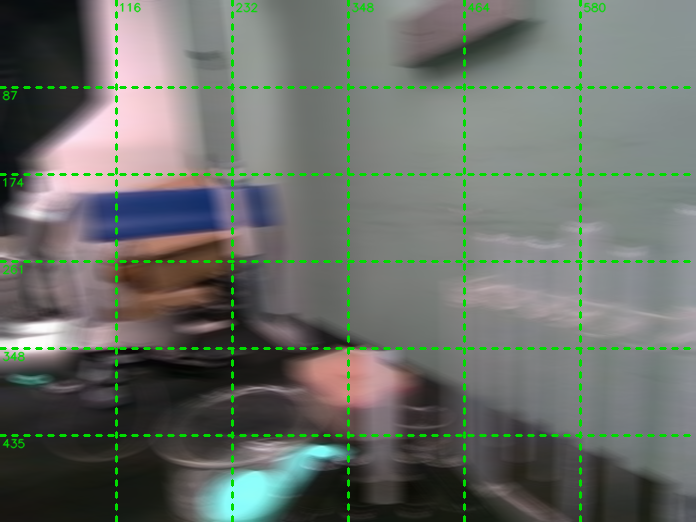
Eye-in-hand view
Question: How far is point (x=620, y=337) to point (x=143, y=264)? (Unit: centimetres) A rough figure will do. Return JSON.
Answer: {"value_cm": 189}

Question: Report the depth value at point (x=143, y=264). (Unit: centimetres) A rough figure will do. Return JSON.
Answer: {"value_cm": 180}

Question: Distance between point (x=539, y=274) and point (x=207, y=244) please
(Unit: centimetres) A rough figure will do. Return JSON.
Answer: {"value_cm": 177}

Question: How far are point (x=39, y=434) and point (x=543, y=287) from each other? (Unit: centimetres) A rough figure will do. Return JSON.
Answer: {"value_cm": 57}

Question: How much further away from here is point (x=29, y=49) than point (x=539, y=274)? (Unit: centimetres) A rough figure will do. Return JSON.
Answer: {"value_cm": 83}

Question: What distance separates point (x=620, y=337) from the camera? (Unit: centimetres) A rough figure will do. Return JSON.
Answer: {"value_cm": 22}

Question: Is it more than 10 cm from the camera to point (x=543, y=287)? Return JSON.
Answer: {"value": true}

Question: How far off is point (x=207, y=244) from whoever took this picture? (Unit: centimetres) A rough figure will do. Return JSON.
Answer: {"value_cm": 185}

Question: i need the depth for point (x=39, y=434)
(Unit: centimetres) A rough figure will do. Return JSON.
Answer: {"value_cm": 50}

